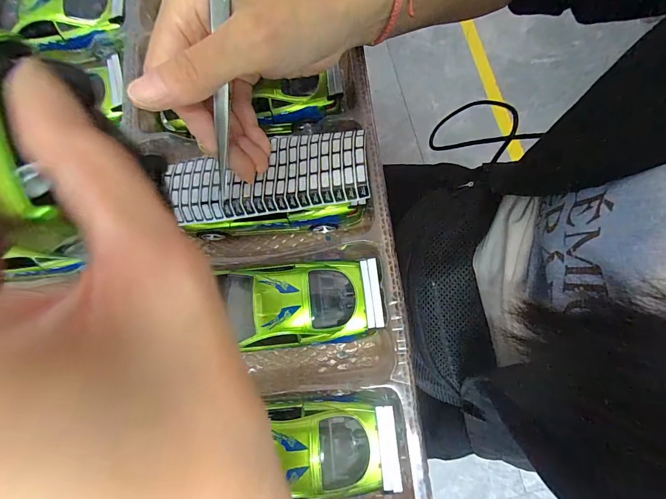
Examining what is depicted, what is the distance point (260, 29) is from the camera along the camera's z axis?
154 mm

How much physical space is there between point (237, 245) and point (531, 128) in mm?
1168

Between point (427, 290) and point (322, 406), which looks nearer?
point (322, 406)

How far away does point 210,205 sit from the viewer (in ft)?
0.73

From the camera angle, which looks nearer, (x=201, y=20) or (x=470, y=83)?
(x=201, y=20)

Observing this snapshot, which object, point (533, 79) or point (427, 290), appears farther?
point (533, 79)

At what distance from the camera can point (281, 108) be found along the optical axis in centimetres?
24.7

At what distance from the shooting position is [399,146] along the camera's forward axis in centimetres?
110.6

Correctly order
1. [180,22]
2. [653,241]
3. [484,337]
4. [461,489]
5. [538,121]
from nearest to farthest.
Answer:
[180,22], [653,241], [484,337], [461,489], [538,121]

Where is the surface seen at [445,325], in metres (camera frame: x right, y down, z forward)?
(0.120, 0.082, 0.384)

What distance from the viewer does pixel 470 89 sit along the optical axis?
3.790 feet

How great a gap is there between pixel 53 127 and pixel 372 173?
0.17 metres

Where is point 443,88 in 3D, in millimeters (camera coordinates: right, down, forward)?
(352, -511, 1137)

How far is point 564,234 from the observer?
0.826 ft

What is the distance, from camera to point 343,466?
0.647ft

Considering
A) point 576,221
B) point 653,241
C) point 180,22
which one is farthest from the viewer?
point 576,221

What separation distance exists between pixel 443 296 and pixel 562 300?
0.15 meters

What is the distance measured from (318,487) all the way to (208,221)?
16.3cm

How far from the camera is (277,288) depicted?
0.20 meters

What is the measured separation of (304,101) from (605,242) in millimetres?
209

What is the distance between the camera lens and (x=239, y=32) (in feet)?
0.51

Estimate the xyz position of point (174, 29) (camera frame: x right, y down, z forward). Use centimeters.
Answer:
(-7.3, -10.1, 16.4)

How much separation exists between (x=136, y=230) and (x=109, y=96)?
0.728ft
